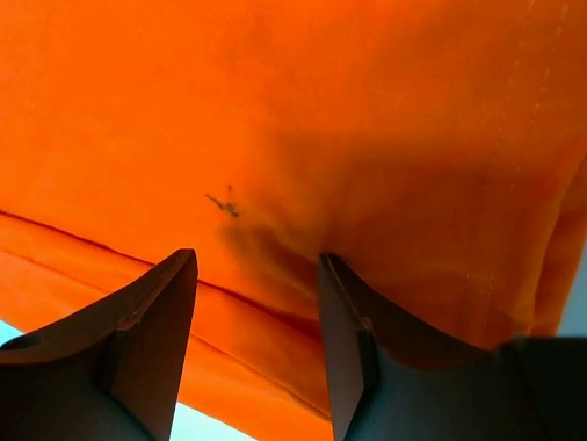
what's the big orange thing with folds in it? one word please cloth
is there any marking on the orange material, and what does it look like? yes, there's a small, dark, irregular smudge near the middle.
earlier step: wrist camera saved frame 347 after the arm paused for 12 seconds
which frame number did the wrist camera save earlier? frame 347
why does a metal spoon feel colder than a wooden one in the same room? metal conducts heat away from your hand faster than wood does.
Need depth of the spot at pixel (417, 26) from the camera. (Unit: cm) ~9.9 cm
If I drew a straight line from the spot at pixel (165, 399) to the cloth at (253, 69), how long would it be? (Unit: cm) ~8.8 cm
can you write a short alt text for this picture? a dark two-fingered gripper reaches over a bright fabric with folds and a small dark mark.
Find the depth of the spot at pixel (165, 310). (Unit: cm) ~10.7 cm
